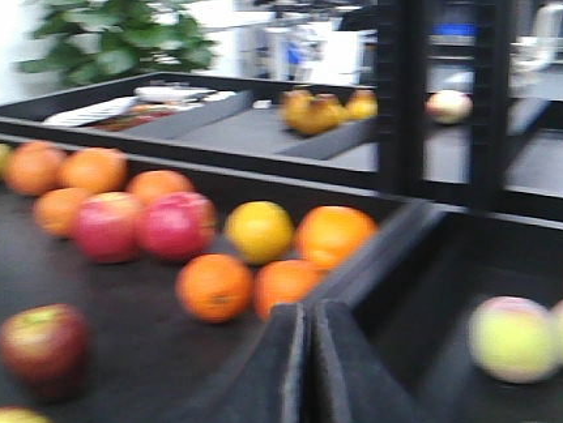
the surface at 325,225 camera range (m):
0.789
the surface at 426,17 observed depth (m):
0.870
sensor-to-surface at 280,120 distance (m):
1.718
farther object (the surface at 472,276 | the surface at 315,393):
surface at 472,276
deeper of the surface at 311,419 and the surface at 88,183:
surface at 88,183
